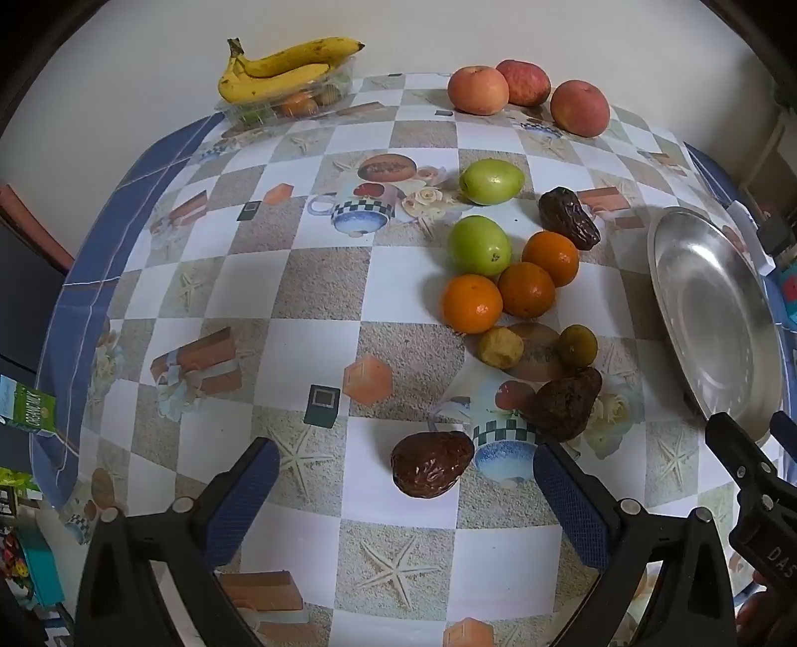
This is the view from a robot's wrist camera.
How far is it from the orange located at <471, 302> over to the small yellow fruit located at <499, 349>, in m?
0.030 metres
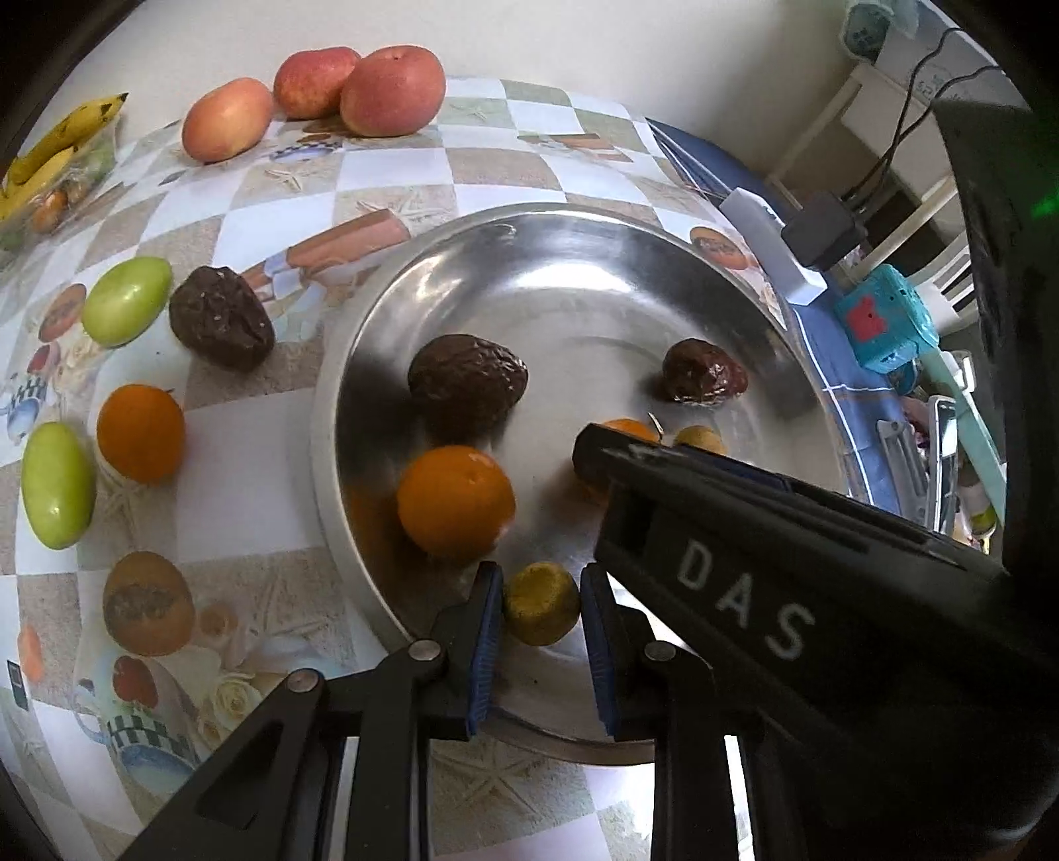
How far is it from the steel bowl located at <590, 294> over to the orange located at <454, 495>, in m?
0.130 metres
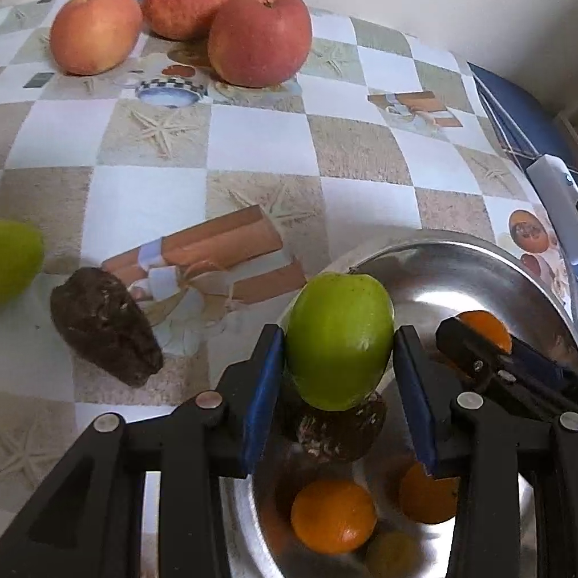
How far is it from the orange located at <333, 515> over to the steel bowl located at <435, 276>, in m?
0.137 metres
